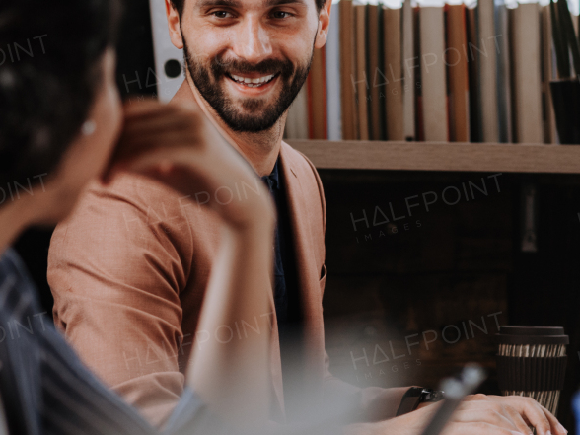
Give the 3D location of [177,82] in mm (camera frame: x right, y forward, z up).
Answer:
(-206, 1917, 248)

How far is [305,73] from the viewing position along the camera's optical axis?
71.9 inches

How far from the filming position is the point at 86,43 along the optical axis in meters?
0.76

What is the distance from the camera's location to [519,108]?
1.99 meters

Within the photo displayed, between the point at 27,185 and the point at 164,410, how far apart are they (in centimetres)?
65

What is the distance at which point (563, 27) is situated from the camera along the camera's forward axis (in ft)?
6.24

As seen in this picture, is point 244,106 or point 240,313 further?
point 244,106

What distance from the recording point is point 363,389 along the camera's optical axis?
67.8 inches

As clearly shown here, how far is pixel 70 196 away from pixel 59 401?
212mm

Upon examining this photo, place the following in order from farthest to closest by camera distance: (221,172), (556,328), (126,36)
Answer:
(126,36) > (556,328) > (221,172)

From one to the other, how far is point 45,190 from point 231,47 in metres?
1.01

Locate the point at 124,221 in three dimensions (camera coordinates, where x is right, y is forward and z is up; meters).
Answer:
(-0.23, 1.50, 0.00)

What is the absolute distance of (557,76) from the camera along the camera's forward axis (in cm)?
196

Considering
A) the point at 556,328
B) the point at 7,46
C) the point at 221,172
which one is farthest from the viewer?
the point at 556,328

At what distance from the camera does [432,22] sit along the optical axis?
199 centimetres

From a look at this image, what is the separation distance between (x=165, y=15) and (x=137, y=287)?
0.62m

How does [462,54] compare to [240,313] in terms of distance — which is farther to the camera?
[462,54]

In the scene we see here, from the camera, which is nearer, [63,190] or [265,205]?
[63,190]

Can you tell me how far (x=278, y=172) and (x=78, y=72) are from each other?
1.11 m

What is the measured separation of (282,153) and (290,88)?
136mm

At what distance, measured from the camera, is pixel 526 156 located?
1.92 meters

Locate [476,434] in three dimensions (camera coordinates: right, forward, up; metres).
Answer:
(0.25, 1.39, -0.29)

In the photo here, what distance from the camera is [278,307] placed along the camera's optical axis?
5.92 ft
